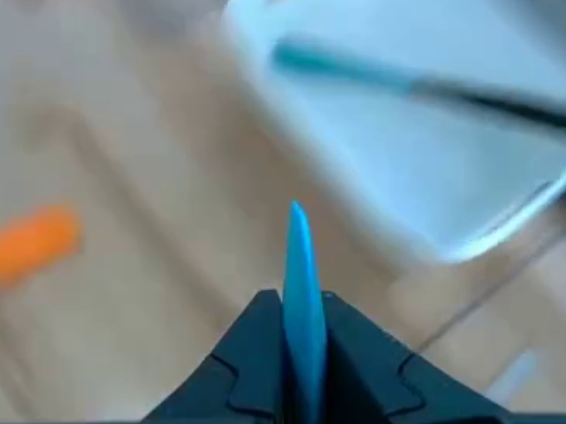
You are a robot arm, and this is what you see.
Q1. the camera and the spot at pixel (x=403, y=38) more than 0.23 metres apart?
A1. yes

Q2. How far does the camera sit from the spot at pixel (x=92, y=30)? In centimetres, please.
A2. 37.0 centimetres

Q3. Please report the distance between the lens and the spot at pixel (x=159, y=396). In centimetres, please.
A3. 30.0 centimetres

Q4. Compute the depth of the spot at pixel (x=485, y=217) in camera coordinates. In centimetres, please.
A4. 31.0 centimetres

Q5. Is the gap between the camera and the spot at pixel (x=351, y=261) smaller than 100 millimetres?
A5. no

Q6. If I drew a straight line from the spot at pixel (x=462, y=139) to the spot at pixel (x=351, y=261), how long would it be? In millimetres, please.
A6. 115 millimetres

